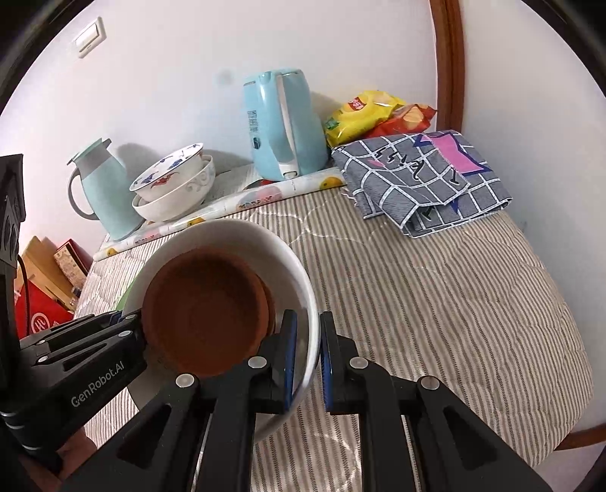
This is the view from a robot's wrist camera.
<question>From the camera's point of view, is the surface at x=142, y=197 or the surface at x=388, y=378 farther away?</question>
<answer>the surface at x=142, y=197</answer>
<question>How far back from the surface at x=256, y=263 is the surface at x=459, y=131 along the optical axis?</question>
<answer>32.7 centimetres</answer>
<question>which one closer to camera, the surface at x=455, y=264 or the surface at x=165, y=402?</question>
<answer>the surface at x=165, y=402</answer>
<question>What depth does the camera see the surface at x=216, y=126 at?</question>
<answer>43.6 centimetres</answer>
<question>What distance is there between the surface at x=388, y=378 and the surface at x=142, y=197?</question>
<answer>48.0 centimetres</answer>
